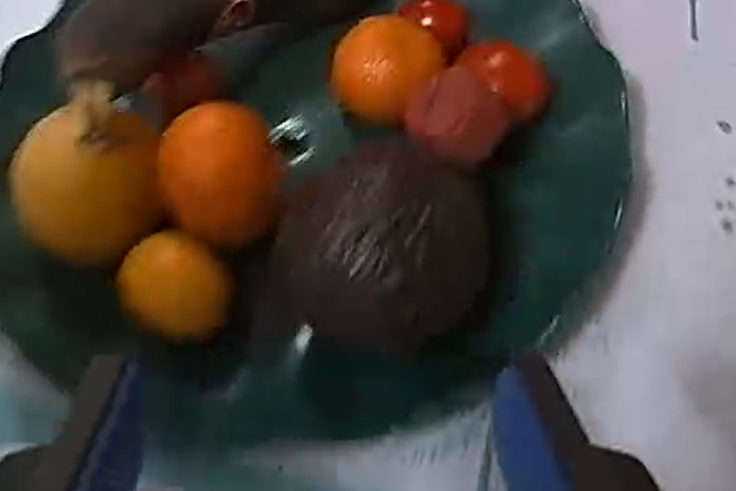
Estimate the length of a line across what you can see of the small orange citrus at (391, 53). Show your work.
True span ≈ 3.8 cm
Endpoints: (347, 108), (416, 23)
Apparent span = sqrt((416 - 347)^2 + (108 - 23)^2) = 109 px
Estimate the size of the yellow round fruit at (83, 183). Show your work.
True span ≈ 5.3 cm
Endpoints: (78, 103), (90, 265)
Apparent span = sqrt((90 - 78)^2 + (265 - 103)^2) = 162 px
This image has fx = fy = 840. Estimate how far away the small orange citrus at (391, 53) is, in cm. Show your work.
Distance from the camera = focal length * true span / apparent span = 840 * 3.8 / 109 = 29.3 cm
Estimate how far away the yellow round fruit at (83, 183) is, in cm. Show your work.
Distance from the camera = focal length * true span / apparent span = 840 * 5.3 / 162 = 27.5 cm
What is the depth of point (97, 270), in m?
0.280
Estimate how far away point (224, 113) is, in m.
0.264
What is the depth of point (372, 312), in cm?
22.0
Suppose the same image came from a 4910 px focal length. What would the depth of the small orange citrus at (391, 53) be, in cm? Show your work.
Distance from the camera = focal length * true span / apparent span = 4910 * 3.8 / 109 = 171.2 cm
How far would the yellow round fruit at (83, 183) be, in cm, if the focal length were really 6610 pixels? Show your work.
Distance from the camera = focal length * true span / apparent span = 6610 * 5.3 / 162 = 216.3 cm
